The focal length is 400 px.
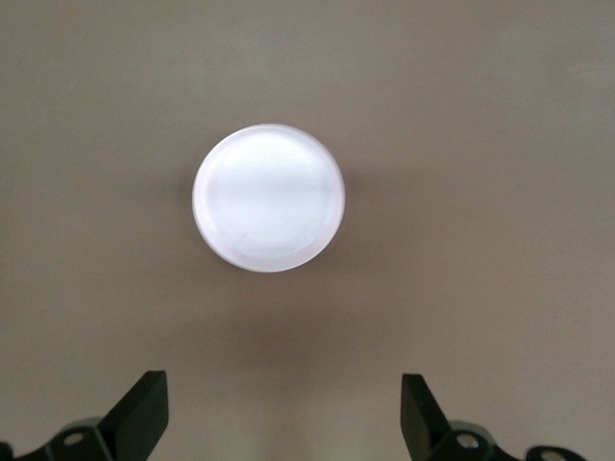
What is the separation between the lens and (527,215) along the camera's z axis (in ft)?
1.810

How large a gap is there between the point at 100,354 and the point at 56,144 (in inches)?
11.07

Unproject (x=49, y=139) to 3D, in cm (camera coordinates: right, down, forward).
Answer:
(-30.3, -10.6, 47.0)

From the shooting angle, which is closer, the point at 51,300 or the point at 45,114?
the point at 45,114

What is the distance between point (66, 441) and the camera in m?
0.105

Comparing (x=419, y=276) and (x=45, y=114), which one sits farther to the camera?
(x=419, y=276)

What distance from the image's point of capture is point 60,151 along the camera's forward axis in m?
0.474

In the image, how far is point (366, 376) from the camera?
0.595 metres

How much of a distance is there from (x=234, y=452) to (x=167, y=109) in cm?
50.7

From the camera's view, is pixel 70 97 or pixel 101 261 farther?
pixel 101 261

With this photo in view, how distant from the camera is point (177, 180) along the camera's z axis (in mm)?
497

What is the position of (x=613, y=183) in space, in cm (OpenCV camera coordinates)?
(43.1, -6.7, 55.1)

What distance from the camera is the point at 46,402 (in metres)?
0.558

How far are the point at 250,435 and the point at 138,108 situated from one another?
48.9 centimetres

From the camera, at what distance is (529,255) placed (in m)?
0.568

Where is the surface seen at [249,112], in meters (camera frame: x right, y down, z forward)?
(-0.070, -0.141, 0.484)

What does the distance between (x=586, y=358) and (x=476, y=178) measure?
365 millimetres

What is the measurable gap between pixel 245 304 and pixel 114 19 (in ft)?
1.225

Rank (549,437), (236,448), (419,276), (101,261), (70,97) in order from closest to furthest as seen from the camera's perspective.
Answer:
(70,97) < (101,261) < (419,276) < (236,448) < (549,437)

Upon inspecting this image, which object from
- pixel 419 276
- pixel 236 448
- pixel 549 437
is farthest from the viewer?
pixel 549 437

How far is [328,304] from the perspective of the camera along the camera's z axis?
559 millimetres

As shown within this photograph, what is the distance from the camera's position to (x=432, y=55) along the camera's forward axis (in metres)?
0.486

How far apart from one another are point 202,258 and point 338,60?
30.0 centimetres
